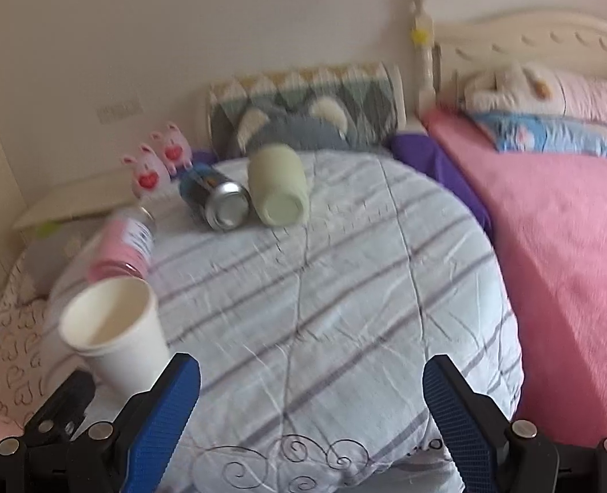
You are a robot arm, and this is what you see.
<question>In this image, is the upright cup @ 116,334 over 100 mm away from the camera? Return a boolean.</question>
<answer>True</answer>
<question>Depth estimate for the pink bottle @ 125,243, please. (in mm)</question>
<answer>344 mm</answer>
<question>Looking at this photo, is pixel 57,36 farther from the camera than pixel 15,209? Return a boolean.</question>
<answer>False</answer>
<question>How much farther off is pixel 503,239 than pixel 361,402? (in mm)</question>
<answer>423 mm</answer>
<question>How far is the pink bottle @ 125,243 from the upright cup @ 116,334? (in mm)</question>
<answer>169 mm</answer>
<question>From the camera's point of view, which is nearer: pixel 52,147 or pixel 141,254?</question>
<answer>Pixel 141,254</answer>
